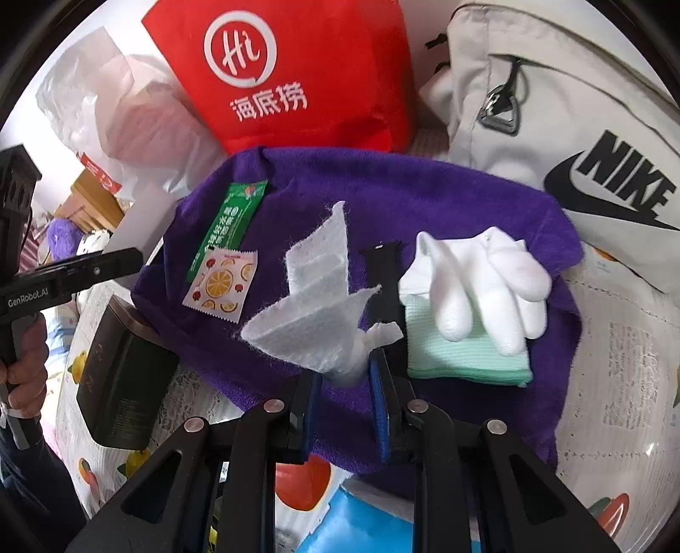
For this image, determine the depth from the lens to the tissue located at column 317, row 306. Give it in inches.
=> 3.2
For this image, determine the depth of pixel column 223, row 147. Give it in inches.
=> 11.1
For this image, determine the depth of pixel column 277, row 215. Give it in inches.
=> 9.3
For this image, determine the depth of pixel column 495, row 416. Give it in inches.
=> 4.3
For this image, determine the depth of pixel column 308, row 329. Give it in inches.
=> 3.2
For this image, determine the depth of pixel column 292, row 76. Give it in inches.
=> 6.3
